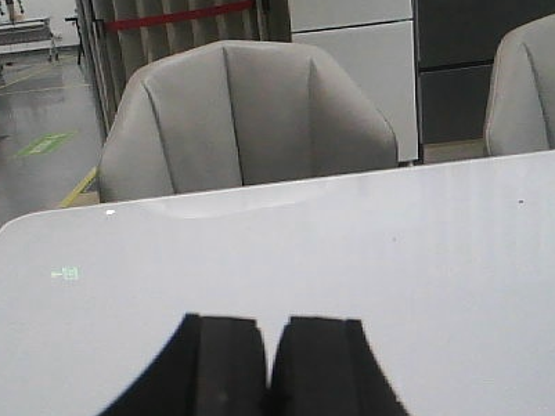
Estimate depth: the point at (301, 284).
Options: 44.1 in | 13.2 in | 24.2 in | 7.3 in
Answer:
24.2 in
What's the camera's distance to the point at (134, 347)?
Options: 11.3 in | 21.2 in
Answer:
21.2 in
Let me know the depth of the point at (332, 297).
Options: 22.9 in | 71.9 in | 40.5 in | 127.5 in
Answer:
22.9 in
